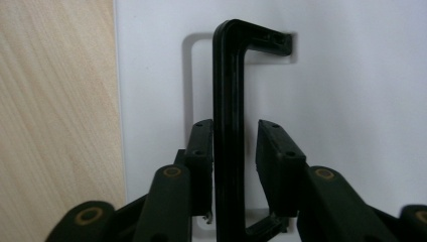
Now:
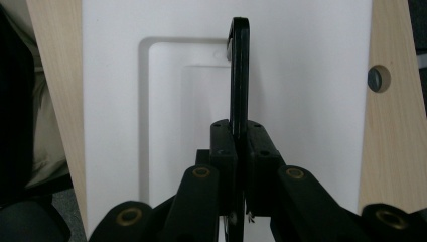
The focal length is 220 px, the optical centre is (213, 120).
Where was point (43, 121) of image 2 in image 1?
out of view
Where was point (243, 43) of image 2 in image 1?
moved
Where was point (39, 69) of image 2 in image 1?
out of view
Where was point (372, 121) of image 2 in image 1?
out of view
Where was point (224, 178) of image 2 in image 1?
on the gripper
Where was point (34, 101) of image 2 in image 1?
out of view
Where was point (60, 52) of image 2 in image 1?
out of view
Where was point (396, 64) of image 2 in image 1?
out of view
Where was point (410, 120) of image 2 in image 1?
out of view
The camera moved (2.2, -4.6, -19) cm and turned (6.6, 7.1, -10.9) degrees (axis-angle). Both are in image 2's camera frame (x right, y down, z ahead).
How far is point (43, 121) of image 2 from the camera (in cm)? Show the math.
Same point in image 1: out of view, so can't triangulate
Estimated depth ≈ 36.7 cm
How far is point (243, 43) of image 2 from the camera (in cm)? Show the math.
Same point in image 1: it moved, so can't triangulate
Estimated depth ≈ 8.0 cm
